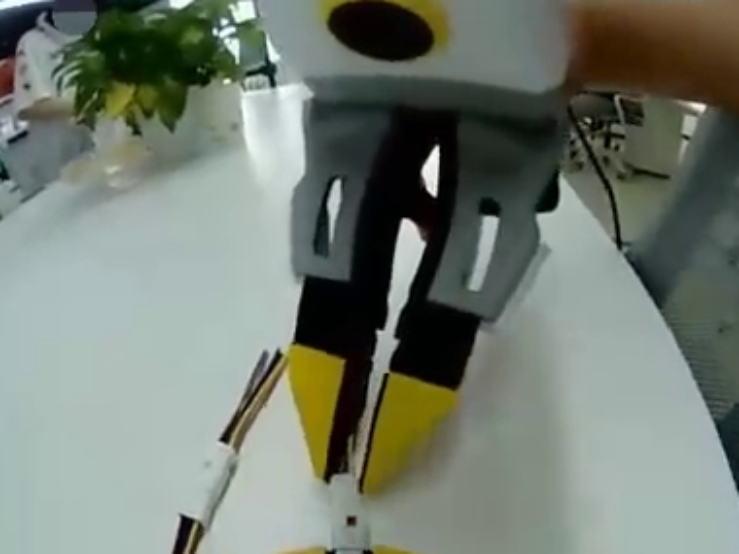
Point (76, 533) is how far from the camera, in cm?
Roughly 11.7 cm from the viewpoint.

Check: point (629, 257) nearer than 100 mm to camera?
No.

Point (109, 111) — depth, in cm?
It's about 49.7 cm away.

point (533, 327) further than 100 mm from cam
Yes.

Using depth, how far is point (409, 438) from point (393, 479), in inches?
Roughly 1.2 in.

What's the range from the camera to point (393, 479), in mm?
Looks like 140 mm.

